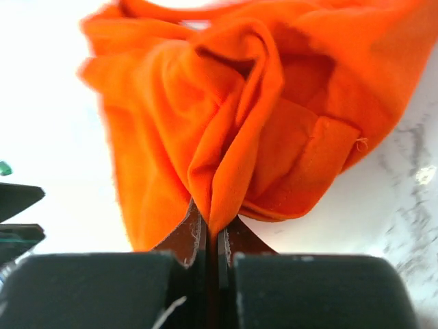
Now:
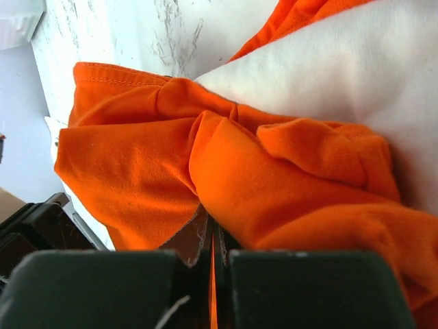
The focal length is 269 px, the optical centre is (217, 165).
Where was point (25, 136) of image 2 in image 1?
out of view
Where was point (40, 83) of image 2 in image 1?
out of view
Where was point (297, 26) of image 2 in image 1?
out of view
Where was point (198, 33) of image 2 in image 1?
out of view
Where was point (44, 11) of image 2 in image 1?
out of view
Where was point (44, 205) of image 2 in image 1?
out of view
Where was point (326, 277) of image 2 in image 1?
on the gripper
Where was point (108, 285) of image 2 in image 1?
on the gripper
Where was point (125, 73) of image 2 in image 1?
out of view
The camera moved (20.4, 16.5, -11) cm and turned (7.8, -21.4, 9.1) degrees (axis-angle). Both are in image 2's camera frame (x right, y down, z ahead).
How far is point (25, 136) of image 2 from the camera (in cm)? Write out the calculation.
In image 1: out of view, so can't triangulate
Depth by eye ≈ 76.0 cm
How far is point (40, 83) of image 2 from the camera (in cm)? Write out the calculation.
In image 1: out of view, so can't triangulate
Depth by eye ≈ 75.2 cm
